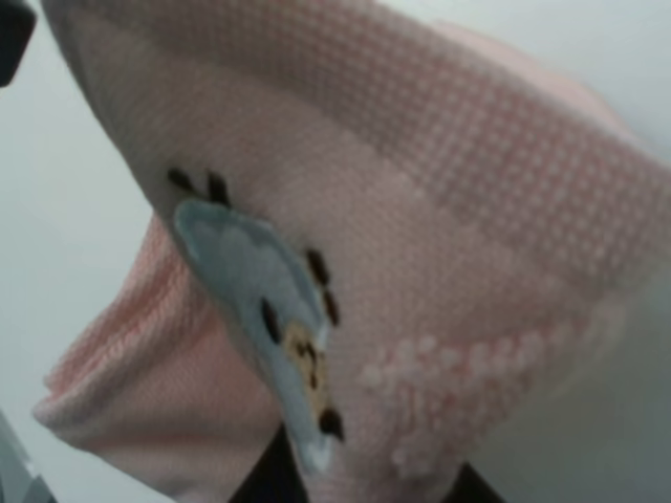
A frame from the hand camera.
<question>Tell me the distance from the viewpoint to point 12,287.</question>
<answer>Close to 342 mm.</answer>
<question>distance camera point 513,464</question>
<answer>It's roughly 198 mm from the lens.</answer>
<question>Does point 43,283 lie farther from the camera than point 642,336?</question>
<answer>Yes</answer>
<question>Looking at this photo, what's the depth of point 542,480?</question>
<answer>It's about 193 mm away.</answer>
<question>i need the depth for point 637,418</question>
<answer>I'd estimate 179 mm.</answer>
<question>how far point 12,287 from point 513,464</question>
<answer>Looks like 272 mm.</answer>
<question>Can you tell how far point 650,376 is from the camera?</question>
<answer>176 mm.</answer>
